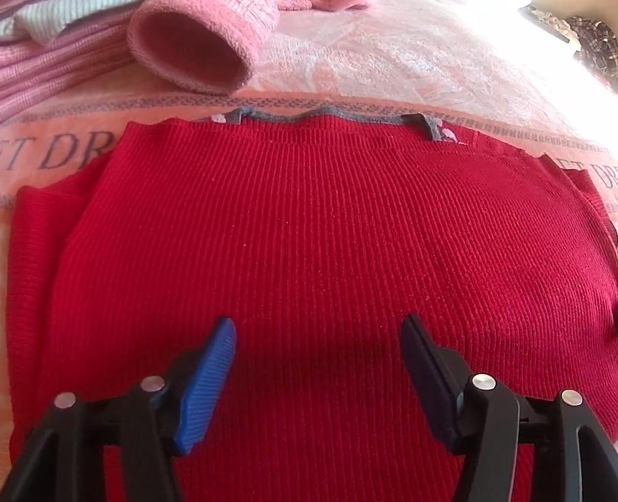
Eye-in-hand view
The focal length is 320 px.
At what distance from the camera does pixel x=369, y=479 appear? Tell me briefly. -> Looks like 0.106 metres.
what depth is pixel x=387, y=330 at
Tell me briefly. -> Depth: 0.138 metres.
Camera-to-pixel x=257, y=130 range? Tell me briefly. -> About 0.218 metres.
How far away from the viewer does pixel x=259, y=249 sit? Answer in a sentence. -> I'd say 0.156 metres.
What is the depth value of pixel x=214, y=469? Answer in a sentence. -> It's about 0.105 metres away.
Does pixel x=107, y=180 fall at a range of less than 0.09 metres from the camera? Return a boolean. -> False
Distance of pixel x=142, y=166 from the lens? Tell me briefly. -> 0.184 metres, roughly.
